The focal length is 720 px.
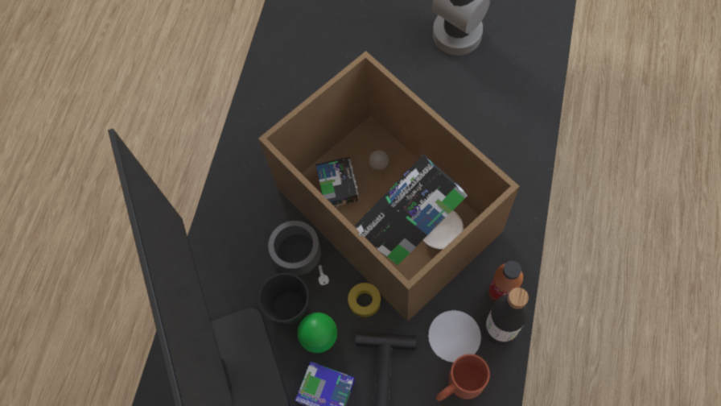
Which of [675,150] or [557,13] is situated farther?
[675,150]

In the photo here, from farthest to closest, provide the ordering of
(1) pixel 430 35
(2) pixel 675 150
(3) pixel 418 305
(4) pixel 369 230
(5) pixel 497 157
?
(2) pixel 675 150 → (1) pixel 430 35 → (5) pixel 497 157 → (3) pixel 418 305 → (4) pixel 369 230

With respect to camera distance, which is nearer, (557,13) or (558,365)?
(557,13)

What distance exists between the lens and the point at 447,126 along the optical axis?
4.168 feet

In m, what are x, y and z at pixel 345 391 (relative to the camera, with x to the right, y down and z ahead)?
(-0.027, 0.336, 1.292)

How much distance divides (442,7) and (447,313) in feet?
2.036

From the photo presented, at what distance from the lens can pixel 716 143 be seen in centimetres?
218.0

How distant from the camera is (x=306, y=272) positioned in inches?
55.37

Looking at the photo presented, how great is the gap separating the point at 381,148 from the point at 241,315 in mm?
442

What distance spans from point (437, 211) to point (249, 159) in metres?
0.482

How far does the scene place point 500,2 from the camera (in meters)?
1.632

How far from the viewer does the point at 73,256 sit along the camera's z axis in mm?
2149

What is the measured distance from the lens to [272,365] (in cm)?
133.6

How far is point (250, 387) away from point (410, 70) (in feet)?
2.434

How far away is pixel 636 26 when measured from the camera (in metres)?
2.353

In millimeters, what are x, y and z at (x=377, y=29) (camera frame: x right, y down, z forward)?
(39, -388, 1621)

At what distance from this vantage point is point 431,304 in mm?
1375
